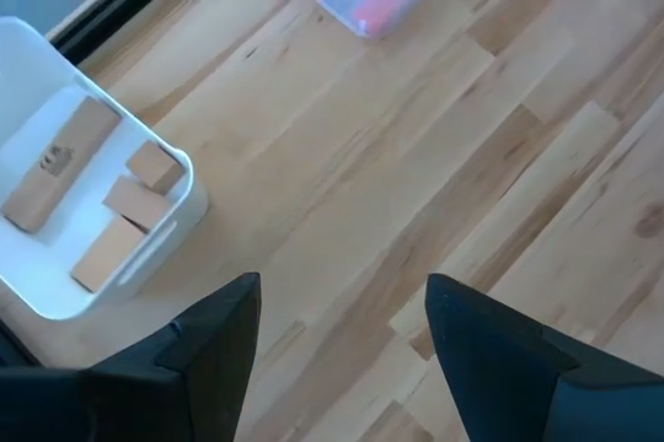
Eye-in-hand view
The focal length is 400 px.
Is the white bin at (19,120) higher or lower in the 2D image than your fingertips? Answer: Higher.
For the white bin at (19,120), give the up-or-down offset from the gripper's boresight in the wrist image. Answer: 0.9 inches up.
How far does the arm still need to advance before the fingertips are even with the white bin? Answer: 10.2 inches.
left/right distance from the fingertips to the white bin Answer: 10.6 inches to the left.
